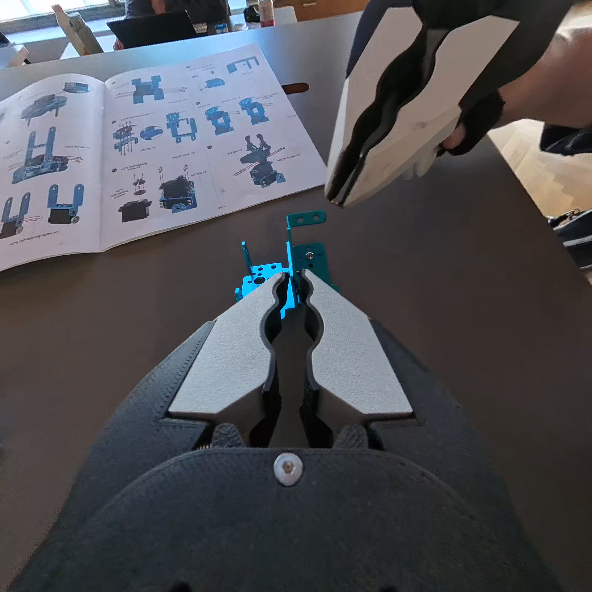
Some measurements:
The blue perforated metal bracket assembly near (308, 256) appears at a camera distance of 167 mm.
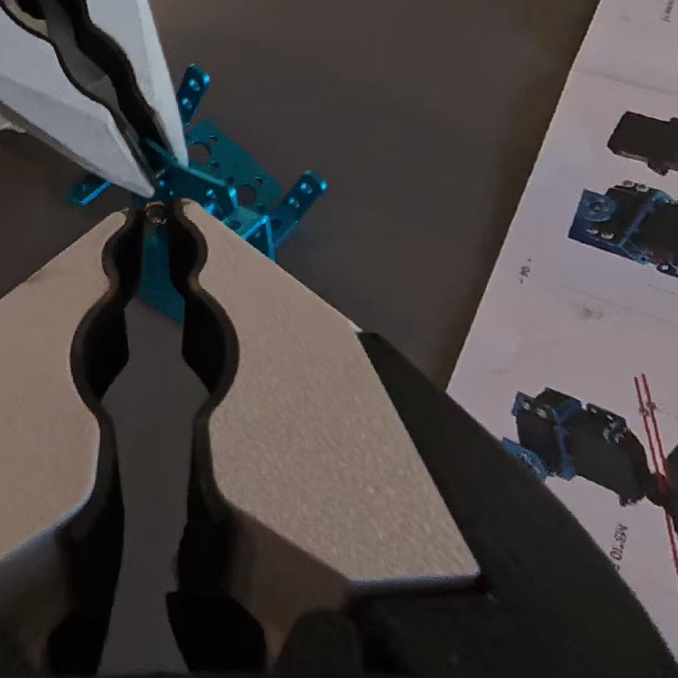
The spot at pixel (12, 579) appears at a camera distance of 62 mm.
